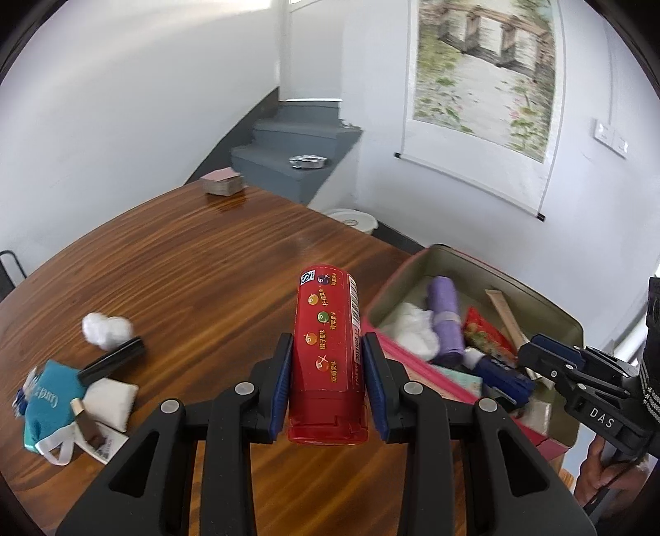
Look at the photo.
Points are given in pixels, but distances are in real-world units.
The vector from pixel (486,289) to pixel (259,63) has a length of 84.0 inches.
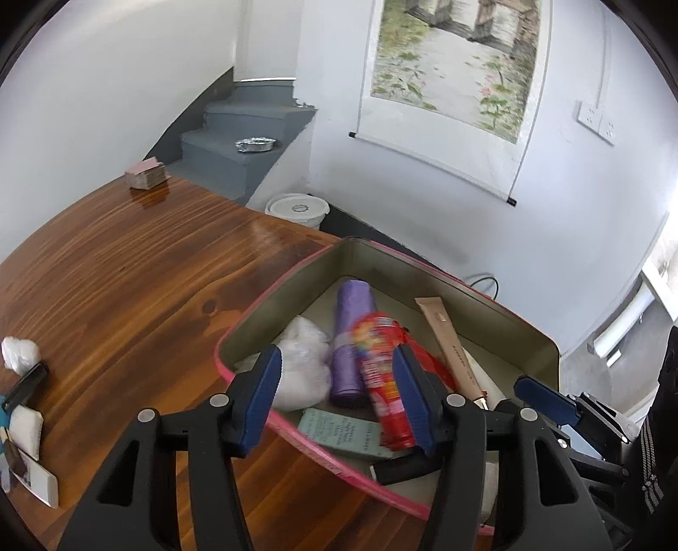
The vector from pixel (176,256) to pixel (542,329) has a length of 52.8 inches.
